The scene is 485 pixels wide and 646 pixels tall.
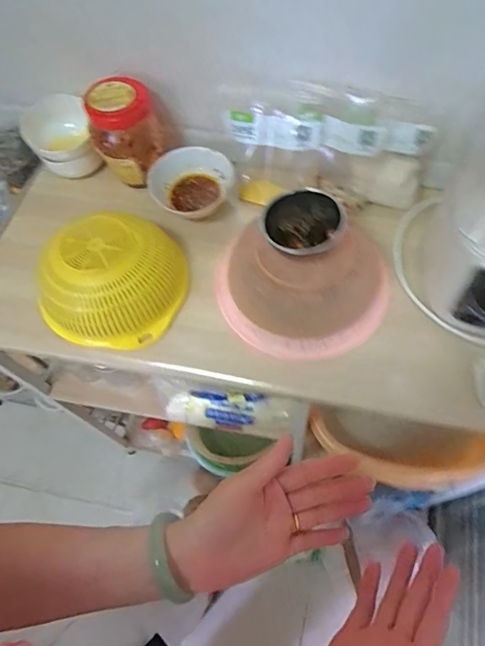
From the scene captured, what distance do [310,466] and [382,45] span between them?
58.3cm

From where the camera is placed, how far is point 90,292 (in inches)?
23.91

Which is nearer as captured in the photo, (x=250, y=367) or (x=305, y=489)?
(x=305, y=489)

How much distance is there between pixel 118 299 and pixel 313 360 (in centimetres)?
26.9

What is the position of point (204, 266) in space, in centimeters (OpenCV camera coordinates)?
(-5.6, -8.7, 70.7)

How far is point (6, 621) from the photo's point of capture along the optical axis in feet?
1.231

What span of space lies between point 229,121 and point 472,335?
459 millimetres

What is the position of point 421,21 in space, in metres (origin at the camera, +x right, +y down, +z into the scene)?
(0.240, -0.405, 0.580)

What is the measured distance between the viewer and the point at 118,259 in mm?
607

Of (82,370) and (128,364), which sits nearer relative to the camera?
(128,364)

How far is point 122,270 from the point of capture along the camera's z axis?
60.7 centimetres

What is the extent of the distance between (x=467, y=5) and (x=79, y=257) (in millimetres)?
596

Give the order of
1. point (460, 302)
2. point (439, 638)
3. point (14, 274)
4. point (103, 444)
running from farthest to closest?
point (103, 444), point (14, 274), point (460, 302), point (439, 638)

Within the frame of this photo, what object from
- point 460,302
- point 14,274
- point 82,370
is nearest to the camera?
point 460,302

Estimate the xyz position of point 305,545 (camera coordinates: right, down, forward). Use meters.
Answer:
(0.056, 0.194, 0.399)

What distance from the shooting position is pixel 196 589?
362mm

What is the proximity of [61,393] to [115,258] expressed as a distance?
426 mm

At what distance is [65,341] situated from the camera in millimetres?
651

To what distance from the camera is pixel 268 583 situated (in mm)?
1212

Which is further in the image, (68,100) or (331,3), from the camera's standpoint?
(68,100)

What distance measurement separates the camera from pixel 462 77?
60.0cm

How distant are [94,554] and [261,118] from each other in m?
0.581

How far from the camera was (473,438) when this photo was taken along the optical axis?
76.0 cm
